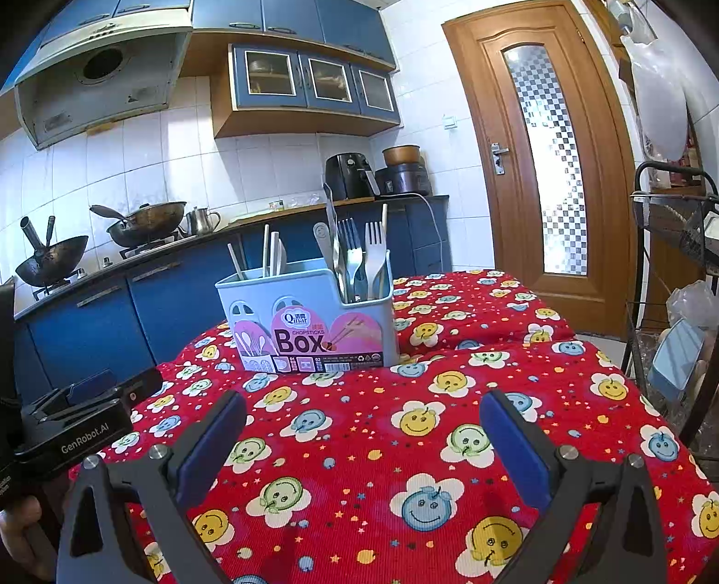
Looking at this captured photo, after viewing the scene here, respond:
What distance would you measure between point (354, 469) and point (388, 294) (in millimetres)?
181

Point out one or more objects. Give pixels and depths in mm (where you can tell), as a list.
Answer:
- forks (374, 256): 292 mm
- chopsticks (266, 255)
- box (310, 322): 271 mm

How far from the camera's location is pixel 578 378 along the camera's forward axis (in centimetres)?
17.3

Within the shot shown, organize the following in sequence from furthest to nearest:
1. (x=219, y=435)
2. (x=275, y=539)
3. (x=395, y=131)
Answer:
(x=395, y=131)
(x=275, y=539)
(x=219, y=435)

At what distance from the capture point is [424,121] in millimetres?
1506

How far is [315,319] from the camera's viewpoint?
0.885 feet

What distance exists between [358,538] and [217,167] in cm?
149.1

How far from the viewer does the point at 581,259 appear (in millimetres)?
1122

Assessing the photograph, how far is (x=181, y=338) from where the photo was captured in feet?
2.334

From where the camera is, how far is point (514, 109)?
3.574ft

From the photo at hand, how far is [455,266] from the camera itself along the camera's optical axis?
1.706m

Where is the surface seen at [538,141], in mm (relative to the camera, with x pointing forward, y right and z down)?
(1082, 904, -787)

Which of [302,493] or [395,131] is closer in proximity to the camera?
[302,493]

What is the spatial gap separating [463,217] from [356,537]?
168.6 cm

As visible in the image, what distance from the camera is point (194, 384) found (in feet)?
0.972

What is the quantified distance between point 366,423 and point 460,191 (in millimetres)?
1607

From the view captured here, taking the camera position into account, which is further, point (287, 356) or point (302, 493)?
point (287, 356)

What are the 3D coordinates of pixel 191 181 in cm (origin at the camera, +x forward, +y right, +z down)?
(110.4, -79.4, -54.2)
